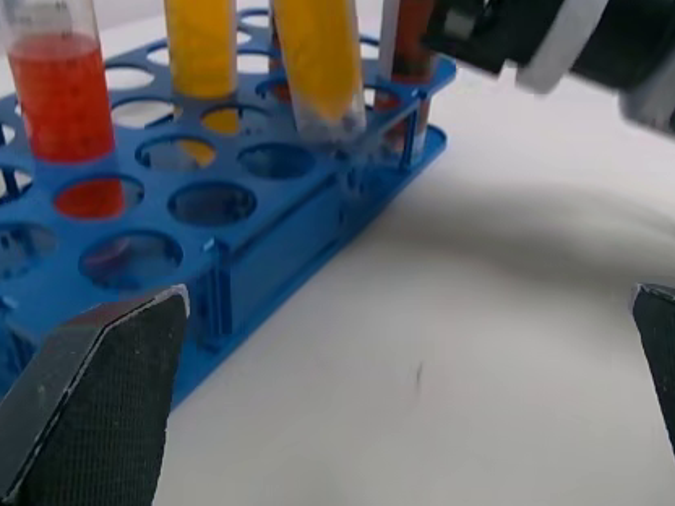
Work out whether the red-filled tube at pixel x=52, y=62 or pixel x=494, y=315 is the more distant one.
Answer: pixel x=494, y=315
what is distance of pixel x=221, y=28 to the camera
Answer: approx. 26.1 cm
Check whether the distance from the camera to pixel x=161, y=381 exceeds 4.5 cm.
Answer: yep
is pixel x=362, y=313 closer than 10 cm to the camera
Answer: nope
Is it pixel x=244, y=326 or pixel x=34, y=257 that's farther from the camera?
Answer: pixel x=244, y=326
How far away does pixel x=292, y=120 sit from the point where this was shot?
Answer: approx. 26.2 cm
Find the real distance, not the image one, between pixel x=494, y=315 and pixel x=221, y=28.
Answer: approx. 15.7 cm
